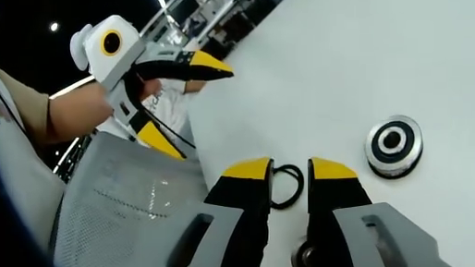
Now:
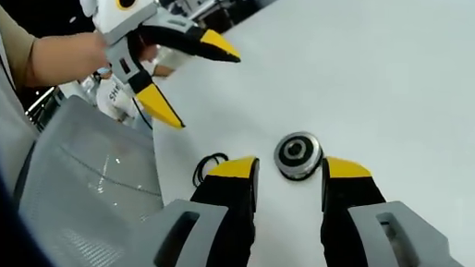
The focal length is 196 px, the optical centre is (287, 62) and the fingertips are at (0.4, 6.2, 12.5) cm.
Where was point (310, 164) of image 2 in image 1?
[412, 157]
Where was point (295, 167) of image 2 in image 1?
[393, 163]
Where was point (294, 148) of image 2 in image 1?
[391, 138]
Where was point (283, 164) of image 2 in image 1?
[377, 160]
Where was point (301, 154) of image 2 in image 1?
[402, 146]
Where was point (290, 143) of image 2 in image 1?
[384, 133]
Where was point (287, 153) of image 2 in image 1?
[383, 146]
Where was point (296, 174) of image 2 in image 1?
[391, 170]
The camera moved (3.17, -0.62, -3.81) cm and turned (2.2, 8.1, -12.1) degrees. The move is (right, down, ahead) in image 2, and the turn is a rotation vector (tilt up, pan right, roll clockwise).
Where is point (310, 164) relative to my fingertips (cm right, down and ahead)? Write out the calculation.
Match in image 1: (412, 157)
Lens distortion: too large to triangulate
Depth ≈ 14.0 cm
Right of the camera ≈ 1.9 cm
Down from the camera ≈ 8.2 cm
Offset = (right, down, depth) − fingertips = (1.9, 8.2, 14.0) − (0.4, 6.2, 12.5) = (1.5, 2.0, 1.5) cm
Between the fingers? no
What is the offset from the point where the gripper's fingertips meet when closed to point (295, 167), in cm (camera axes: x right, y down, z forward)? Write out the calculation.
Match in image 1: (393, 163)
Lens distortion: too large to triangulate
Depth ≈ 14.2 cm
Right of the camera ≈ 0.6 cm
Down from the camera ≈ 8.5 cm
Offset = (right, down, depth) − fingertips = (0.6, 8.5, 14.2) − (0.4, 6.2, 12.5) = (0.2, 2.3, 1.7) cm
Between the fingers? no
